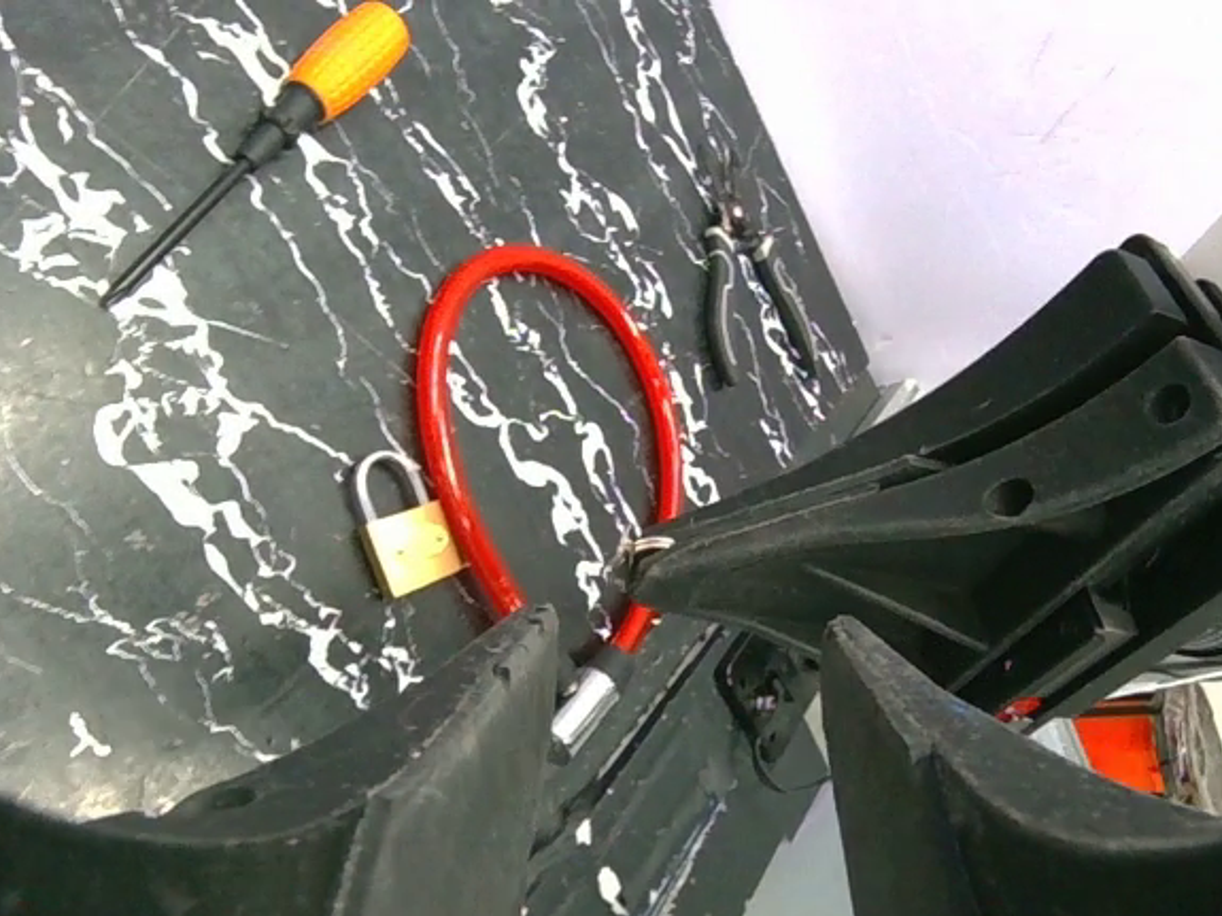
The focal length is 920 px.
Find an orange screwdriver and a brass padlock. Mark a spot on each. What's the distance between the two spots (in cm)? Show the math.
Orange screwdriver: at (347, 62), depth ≈ 37.2 cm
Brass padlock: at (411, 547), depth ≈ 36.9 cm
Difference across the image ≈ 20.0 cm
Depth difference = 37.2 - 36.9 = 0.3 cm
Total distance = sqrt(difference across the image^2 + depth difference^2) = sqrt(20.0^2 + 0.3^2) = 20.0 cm
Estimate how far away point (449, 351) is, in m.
0.42
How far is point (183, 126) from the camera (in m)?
0.34
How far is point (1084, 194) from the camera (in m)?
0.65
